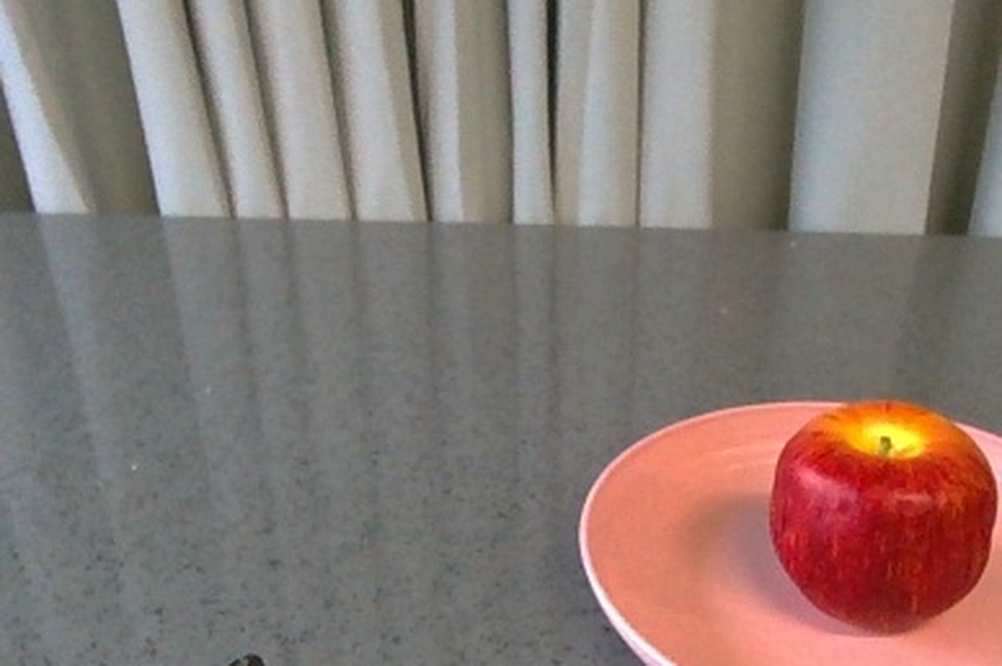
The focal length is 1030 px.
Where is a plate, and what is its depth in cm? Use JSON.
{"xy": [677, 597], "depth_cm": 34.9}
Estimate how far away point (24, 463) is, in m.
0.432
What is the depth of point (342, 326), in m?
0.568
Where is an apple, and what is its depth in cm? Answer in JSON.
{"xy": [884, 512], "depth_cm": 30.2}
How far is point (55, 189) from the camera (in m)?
0.725
